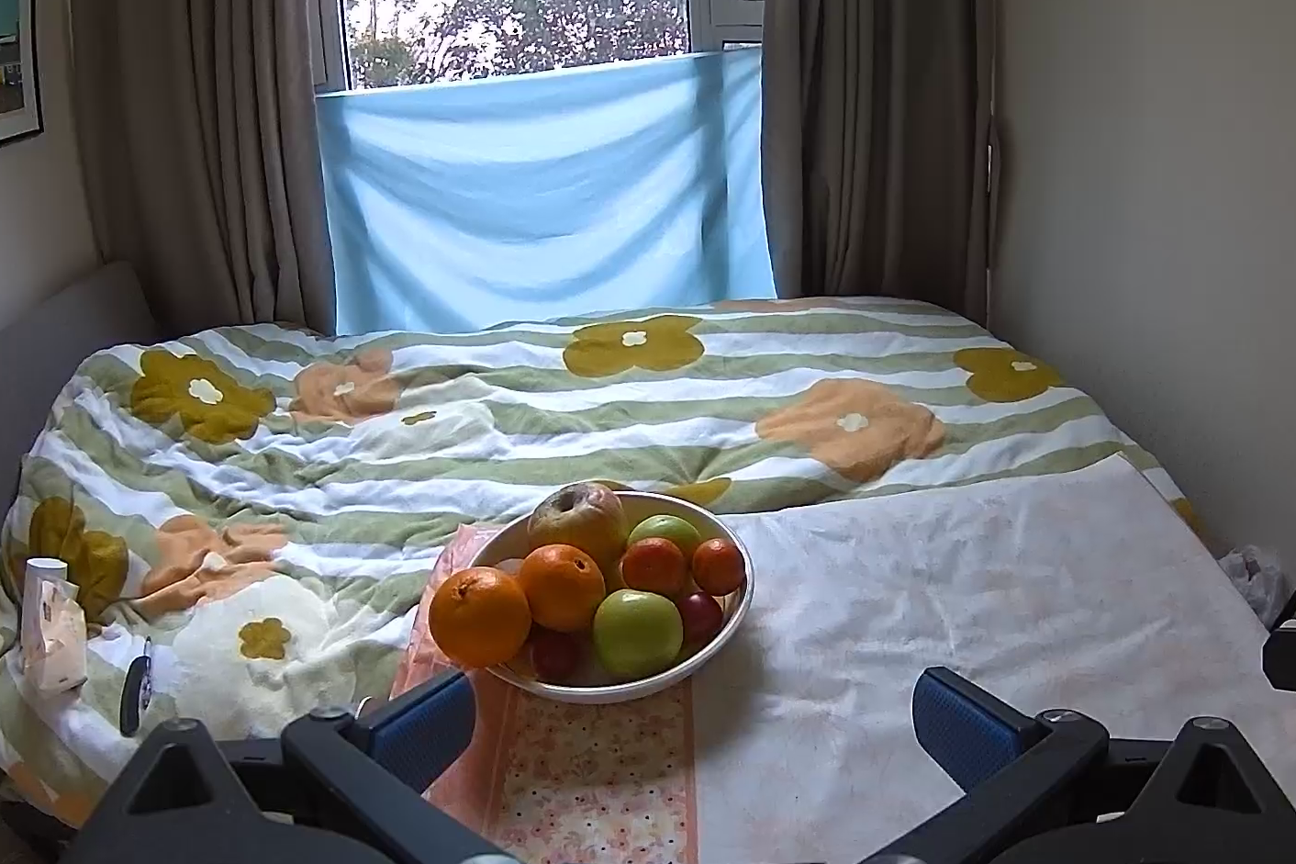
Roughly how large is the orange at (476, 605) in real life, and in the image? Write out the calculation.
Physical size ≈ 5.6 cm
Edges: (469, 568), (488, 665)
Size in pixels = √((488 - 469)² + (665 - 568)²) = 99 px
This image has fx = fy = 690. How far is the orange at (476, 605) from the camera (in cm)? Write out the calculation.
Depth = focal length · physical size / size in pixels = 690 · 5.6 / 99 = 39.0 cm
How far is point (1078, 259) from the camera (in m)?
1.169
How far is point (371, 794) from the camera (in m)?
0.075
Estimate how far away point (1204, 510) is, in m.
0.940
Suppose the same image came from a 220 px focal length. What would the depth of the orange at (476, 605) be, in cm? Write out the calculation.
Depth = focal length · physical size / size in pixels = 220 · 5.6 / 99 = 12.4 cm
